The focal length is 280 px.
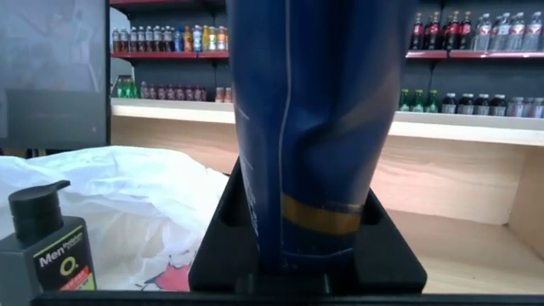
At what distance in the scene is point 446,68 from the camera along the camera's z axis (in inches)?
64.62

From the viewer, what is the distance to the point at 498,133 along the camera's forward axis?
353mm

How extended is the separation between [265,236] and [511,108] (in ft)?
6.29

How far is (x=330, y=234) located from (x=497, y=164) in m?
0.51

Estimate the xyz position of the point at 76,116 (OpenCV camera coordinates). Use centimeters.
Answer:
(-34.6, -6.4, 49.2)

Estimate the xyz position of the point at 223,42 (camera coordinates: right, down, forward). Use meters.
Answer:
(-0.306, -0.717, 1.794)

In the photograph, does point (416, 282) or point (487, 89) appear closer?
point (416, 282)

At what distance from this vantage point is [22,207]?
230 mm

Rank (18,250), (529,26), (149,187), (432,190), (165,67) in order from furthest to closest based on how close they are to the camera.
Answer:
1. (165,67)
2. (529,26)
3. (432,190)
4. (149,187)
5. (18,250)

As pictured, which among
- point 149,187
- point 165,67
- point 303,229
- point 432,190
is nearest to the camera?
point 303,229

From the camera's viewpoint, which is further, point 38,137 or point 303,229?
point 38,137

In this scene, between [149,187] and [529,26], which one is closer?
[149,187]

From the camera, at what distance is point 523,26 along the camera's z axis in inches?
56.62

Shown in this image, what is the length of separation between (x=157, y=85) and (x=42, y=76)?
147.1 cm

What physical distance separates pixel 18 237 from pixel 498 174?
61.2cm

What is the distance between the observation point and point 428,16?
157.4cm

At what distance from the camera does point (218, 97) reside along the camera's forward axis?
1.87 meters

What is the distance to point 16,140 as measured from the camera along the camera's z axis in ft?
1.62

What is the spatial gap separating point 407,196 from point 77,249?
48.7 cm

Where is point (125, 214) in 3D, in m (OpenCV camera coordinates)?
(-0.175, 0.074, 0.332)

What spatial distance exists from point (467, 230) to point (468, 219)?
3.9 centimetres

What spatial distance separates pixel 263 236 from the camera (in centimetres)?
6.6

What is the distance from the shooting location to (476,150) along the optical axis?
44.1 centimetres
